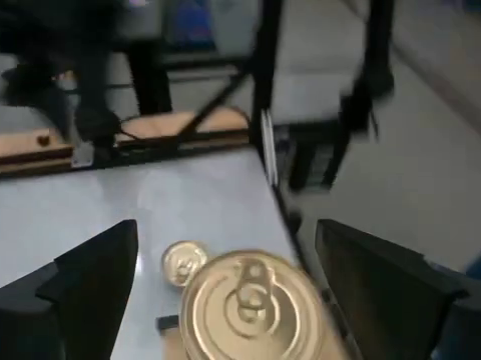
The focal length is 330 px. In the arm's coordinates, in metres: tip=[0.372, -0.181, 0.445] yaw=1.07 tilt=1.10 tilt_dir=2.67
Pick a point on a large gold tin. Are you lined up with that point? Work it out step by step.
Large gold tin: pixel (254, 304)
Spot straight below the gripper: (224, 338)
Error right in the image ≈ 0.018 m
Error up in the image ≈ 0.017 m
Image right, in the arm's axes = (cos(yaw), sin(yaw)) = (cos(1.07), sin(1.07)) = (0.480, 0.877)
Image up, in the arm's axes = (-sin(yaw), cos(yaw)) = (-0.877, 0.480)
Move = error right × image right + error up × image up = 0.018 × (0.480, 0.877) + 0.017 × (-0.877, 0.480) = (-0.006, 0.024) m
Goal = tip + move = (0.372, -0.181) + (-0.006, 0.024) = (0.366, -0.157) m
Length of the move = √((-0.006)² + 0.024²) = 0.025 m
Lined up (within 0.02 m)? 0.025 ≥ 0.02, so no
